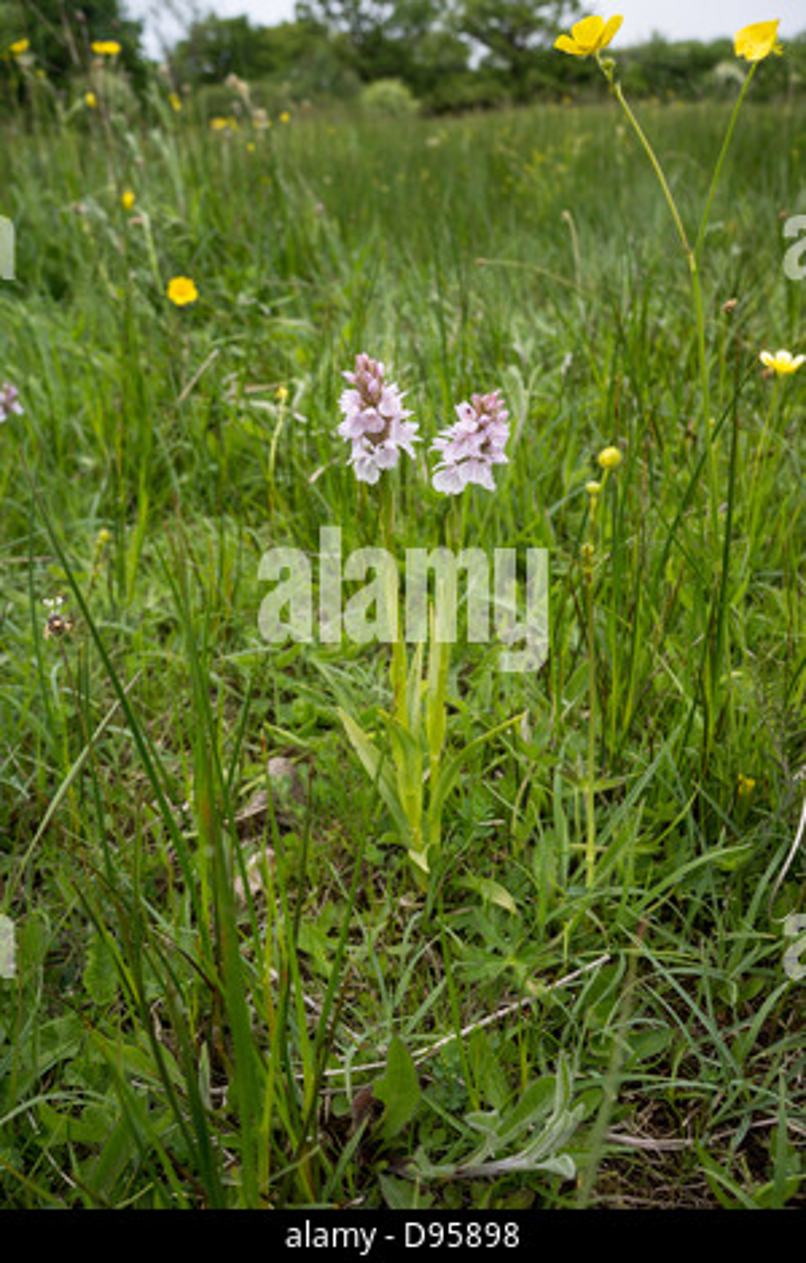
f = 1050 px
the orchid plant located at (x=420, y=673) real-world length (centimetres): 21
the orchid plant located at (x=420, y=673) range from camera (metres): 0.44
